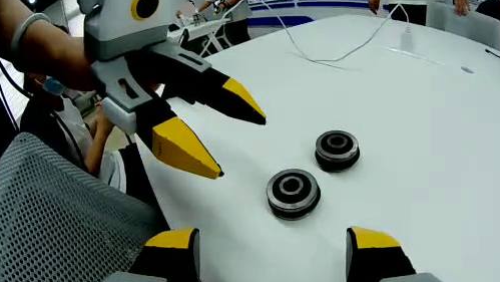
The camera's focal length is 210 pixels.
The true width of the small metal wheel at pixel <294, 194> is 0.042 meters.
The distance from the camera to the small metal wheel at pixel <294, 194> is 0.156 meters.
